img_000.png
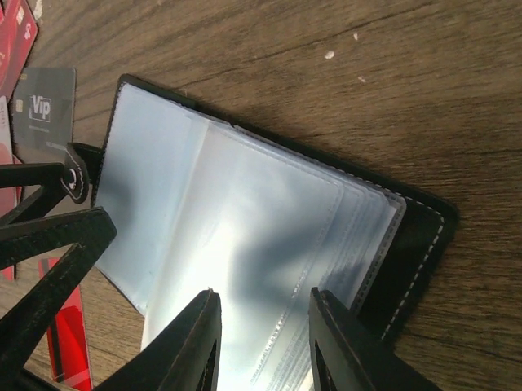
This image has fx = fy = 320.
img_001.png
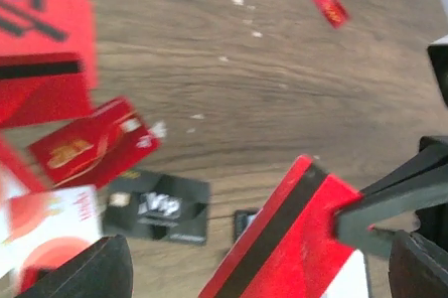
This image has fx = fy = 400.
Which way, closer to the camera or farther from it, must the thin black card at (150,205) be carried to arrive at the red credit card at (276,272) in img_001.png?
closer
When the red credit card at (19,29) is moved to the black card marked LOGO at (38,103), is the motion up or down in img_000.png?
down
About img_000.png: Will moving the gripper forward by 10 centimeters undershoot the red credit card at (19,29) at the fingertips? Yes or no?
yes
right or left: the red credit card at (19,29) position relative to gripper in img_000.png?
left
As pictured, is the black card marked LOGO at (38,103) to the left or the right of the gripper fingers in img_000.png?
left
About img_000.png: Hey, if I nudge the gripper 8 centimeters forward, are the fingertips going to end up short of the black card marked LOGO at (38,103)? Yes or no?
yes
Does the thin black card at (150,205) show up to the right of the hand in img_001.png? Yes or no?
no
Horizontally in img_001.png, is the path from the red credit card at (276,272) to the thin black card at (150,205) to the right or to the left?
left
